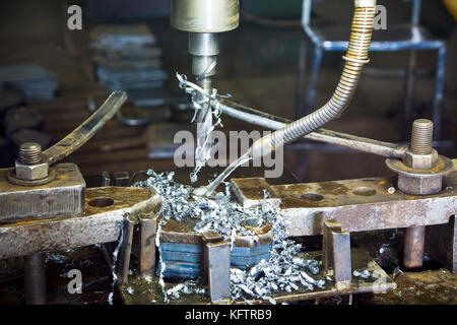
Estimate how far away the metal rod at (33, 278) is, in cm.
115.2
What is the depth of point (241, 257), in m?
1.152
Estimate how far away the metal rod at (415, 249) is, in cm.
125.0
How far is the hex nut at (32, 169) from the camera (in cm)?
114.6
